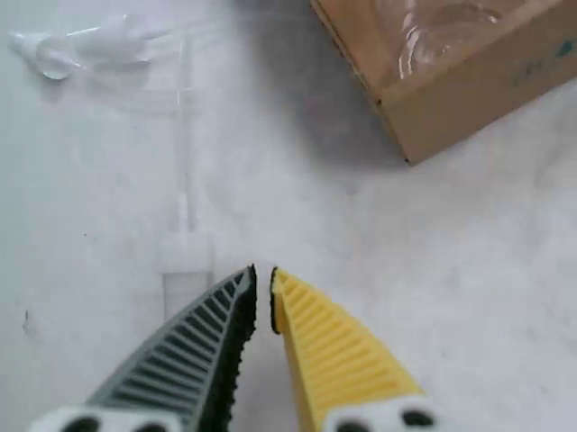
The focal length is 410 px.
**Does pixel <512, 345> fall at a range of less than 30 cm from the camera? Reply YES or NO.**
YES

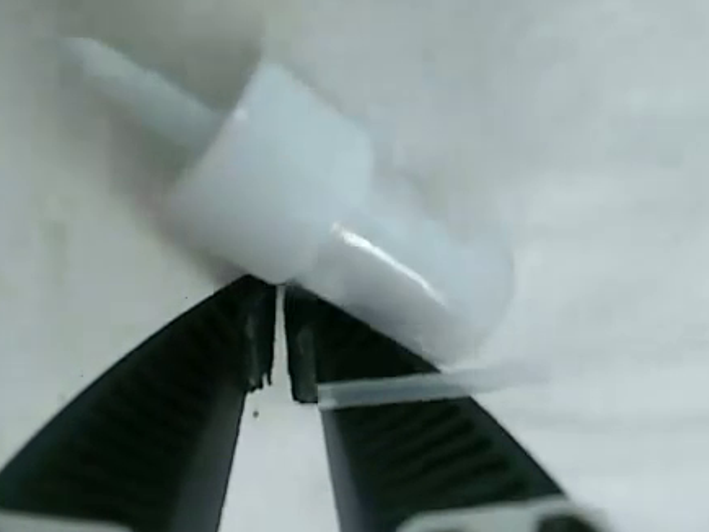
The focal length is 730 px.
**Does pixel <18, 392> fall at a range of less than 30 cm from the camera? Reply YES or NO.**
YES

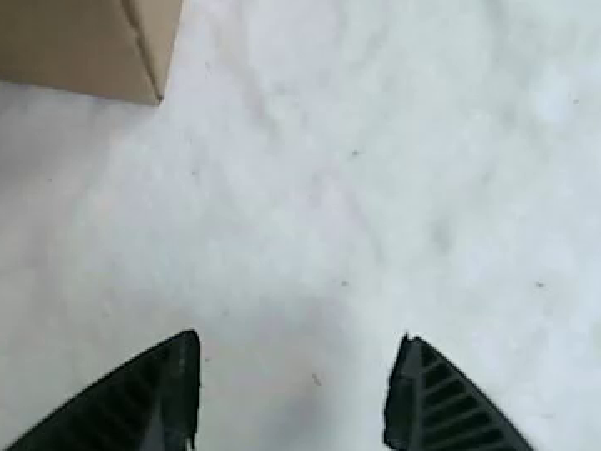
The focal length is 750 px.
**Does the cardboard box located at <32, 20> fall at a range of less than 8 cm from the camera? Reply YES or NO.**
NO

